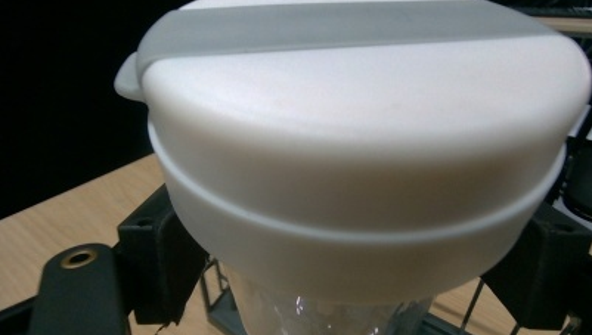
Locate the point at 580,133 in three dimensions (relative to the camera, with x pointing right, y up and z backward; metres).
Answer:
(0.665, 0.079, -0.733)

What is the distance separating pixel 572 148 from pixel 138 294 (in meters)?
0.990

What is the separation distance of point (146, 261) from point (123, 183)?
0.468 m

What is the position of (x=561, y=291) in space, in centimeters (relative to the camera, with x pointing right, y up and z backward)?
(5.8, -2.7, -6.9)

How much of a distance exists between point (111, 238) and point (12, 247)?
11.0 centimetres

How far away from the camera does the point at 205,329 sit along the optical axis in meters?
0.276

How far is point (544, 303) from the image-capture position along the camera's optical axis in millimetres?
69

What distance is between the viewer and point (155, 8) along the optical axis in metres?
0.695

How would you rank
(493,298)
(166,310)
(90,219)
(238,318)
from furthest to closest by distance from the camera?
(90,219) → (493,298) → (238,318) → (166,310)

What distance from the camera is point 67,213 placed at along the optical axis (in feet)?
1.377

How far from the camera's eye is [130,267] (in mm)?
68

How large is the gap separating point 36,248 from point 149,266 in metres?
0.407

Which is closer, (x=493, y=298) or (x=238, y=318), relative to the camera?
(x=238, y=318)

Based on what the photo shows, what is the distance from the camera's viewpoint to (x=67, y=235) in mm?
385

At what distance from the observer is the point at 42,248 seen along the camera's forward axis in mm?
368

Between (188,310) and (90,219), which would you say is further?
(90,219)

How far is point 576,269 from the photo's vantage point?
0.220ft

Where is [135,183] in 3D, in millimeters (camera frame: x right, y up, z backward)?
(-238, -24, -478)

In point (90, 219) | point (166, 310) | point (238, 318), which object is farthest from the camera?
point (90, 219)

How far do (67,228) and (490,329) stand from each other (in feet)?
1.545

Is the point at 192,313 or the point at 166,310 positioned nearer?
the point at 166,310

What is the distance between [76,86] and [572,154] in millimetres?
1145

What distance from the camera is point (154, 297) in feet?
0.229
